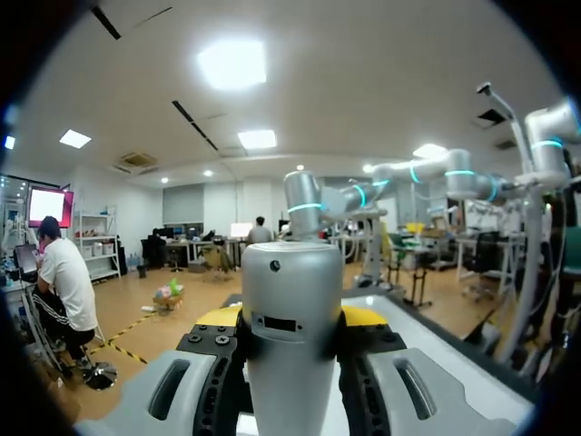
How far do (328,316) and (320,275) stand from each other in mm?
20

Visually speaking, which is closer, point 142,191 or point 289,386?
point 289,386

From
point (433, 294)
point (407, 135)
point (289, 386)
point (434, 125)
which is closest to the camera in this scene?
point (289, 386)

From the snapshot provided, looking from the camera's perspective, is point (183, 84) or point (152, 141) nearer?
point (183, 84)

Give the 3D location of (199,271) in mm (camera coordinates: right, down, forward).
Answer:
(-2344, 1132, 4195)

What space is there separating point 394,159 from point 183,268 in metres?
6.168

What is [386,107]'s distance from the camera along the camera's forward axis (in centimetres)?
211.5

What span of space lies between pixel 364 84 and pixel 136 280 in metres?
5.284

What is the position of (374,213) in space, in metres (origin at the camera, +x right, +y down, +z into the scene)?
(0.891, -0.123, 2.039)

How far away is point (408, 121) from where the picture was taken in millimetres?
2363

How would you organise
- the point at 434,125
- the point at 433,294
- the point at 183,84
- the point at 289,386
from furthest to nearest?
the point at 434,125 → the point at 433,294 → the point at 183,84 → the point at 289,386

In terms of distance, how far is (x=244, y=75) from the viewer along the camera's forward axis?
1.459 m

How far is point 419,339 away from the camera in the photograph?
13.32 inches

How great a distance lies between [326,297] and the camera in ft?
0.254

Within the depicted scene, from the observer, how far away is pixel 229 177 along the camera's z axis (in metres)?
4.940

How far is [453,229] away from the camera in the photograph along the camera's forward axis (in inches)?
137.37

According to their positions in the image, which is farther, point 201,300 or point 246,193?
point 246,193

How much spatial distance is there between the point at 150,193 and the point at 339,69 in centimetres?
574.0

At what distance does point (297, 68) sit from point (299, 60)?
4.92 inches

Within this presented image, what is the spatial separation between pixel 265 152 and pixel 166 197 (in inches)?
141.61

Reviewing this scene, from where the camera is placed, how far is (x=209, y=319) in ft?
0.259

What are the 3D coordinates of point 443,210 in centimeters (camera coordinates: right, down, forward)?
(364.0, -35.7, 369.8)

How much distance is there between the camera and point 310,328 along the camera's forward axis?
0.073m
